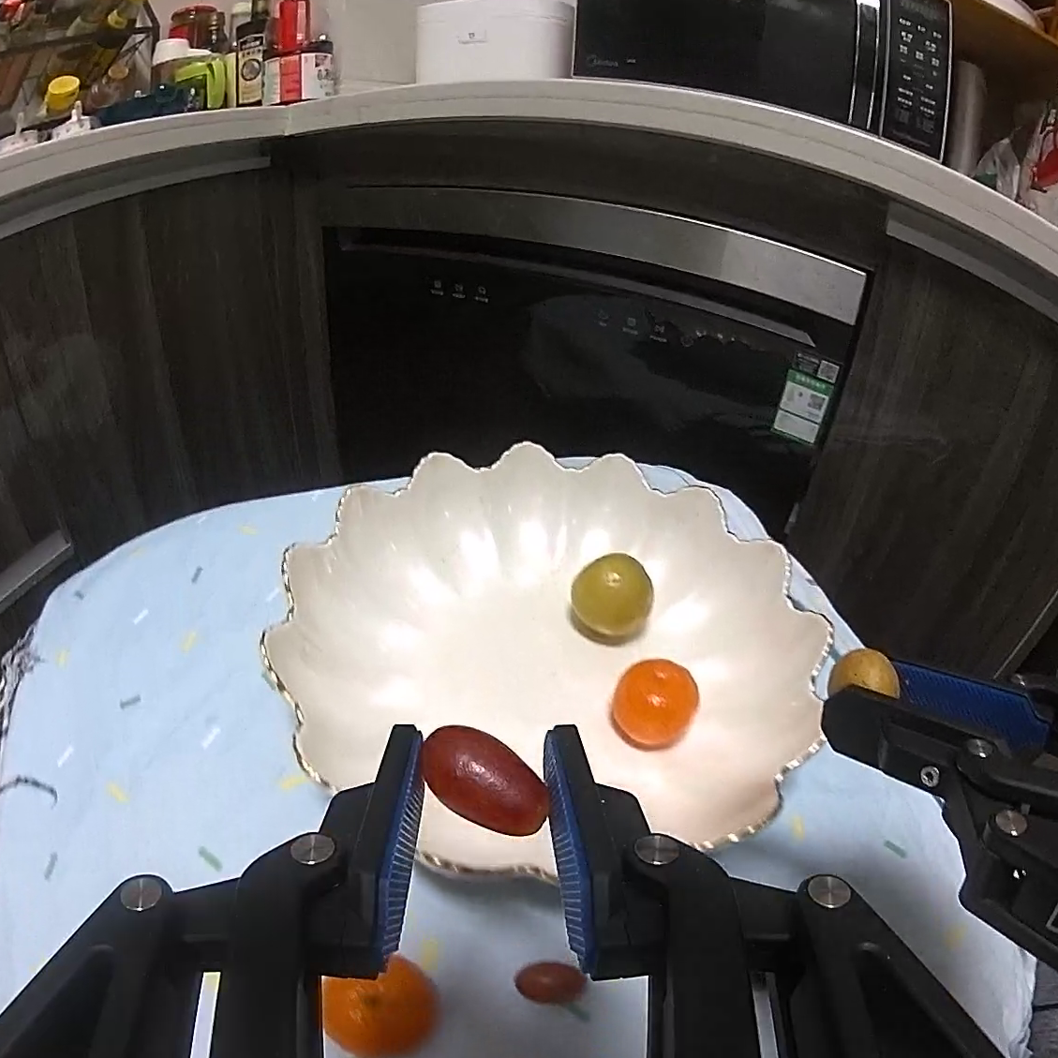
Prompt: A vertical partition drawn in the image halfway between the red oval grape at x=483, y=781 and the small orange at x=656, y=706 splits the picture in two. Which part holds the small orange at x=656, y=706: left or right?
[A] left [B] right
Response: [B] right

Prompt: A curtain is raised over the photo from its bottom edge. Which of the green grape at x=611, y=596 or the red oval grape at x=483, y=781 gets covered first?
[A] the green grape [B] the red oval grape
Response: [B] the red oval grape

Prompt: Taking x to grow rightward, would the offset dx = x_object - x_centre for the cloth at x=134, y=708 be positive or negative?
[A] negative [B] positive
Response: [A] negative

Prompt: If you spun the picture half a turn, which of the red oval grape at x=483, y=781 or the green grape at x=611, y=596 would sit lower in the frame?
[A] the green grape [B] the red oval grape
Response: [A] the green grape

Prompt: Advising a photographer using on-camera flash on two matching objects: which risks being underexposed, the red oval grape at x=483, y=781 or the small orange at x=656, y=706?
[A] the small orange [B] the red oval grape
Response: [A] the small orange

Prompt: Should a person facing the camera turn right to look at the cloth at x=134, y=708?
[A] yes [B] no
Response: [A] yes

